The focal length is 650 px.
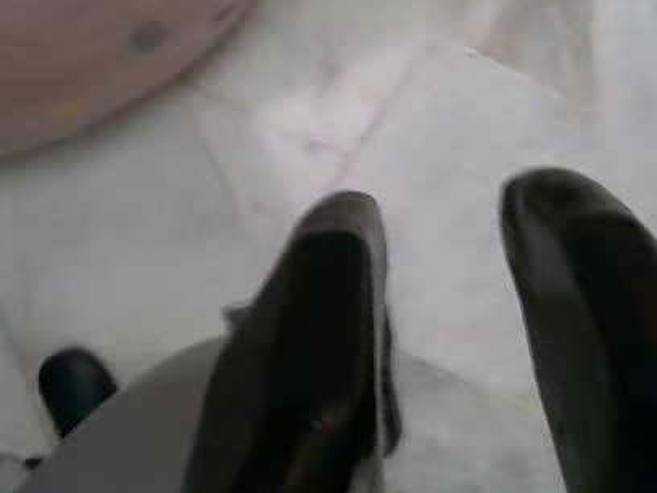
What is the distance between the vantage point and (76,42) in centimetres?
47.9

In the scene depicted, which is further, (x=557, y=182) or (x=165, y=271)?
(x=165, y=271)

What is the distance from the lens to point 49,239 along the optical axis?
654 millimetres

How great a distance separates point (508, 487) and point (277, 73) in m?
0.454

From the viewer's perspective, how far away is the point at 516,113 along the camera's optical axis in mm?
610

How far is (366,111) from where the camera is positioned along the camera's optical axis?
0.624 meters

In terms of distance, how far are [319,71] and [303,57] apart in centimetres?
2.2

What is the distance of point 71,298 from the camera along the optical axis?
0.656 metres

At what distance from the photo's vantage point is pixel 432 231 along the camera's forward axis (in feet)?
2.037

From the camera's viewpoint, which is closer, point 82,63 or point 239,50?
point 82,63

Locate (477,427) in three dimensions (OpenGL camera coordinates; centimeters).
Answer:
(14.1, -17.0, -61.8)

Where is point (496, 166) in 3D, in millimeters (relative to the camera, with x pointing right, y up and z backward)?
(163, 78, -614)

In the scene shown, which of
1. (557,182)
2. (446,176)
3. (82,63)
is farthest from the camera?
(446,176)

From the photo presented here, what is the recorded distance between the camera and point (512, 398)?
613 mm

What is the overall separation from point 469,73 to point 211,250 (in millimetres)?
307

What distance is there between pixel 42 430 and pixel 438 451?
0.390 metres

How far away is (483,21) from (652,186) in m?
0.228

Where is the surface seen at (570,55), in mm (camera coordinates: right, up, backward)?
(236, 186, -603)

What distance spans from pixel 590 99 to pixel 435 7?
175 millimetres

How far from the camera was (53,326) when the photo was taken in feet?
2.161

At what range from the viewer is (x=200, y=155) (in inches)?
25.17

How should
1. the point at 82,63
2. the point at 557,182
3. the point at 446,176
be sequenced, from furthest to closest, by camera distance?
the point at 446,176, the point at 82,63, the point at 557,182
